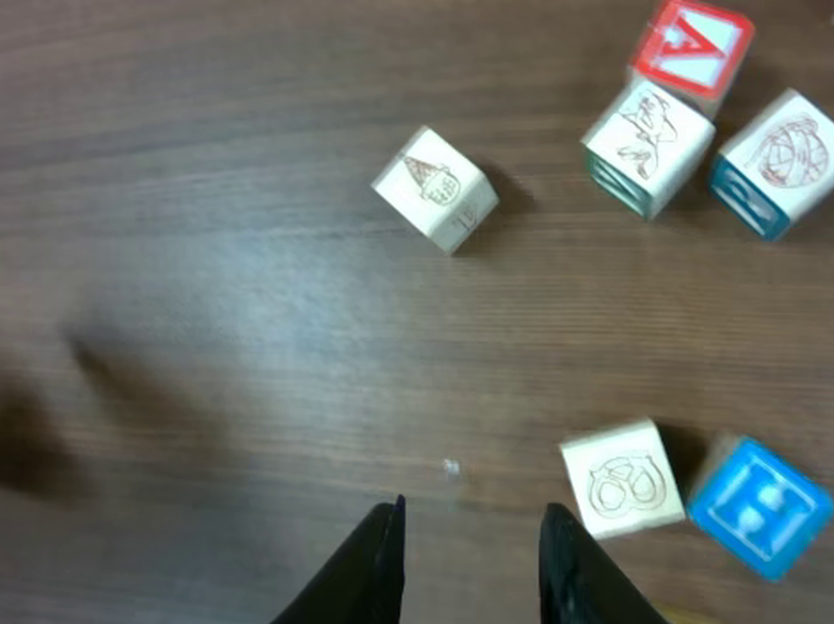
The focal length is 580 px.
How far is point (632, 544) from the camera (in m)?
0.201
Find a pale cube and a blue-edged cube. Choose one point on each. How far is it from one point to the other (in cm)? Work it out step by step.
Pale cube: pixel (431, 184), depth: about 20.4 cm
Blue-edged cube: pixel (758, 505), depth: about 16.8 cm
Offset across the image: about 14.2 cm
Depth offset = 20.4 - 16.8 = 3.6 cm
Distance = sqrt(offset across the image^2 + depth offset^2) = sqrt(14.2^2 + 3.6^2) = 14.6 cm
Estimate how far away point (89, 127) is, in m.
0.280
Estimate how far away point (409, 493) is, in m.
0.222
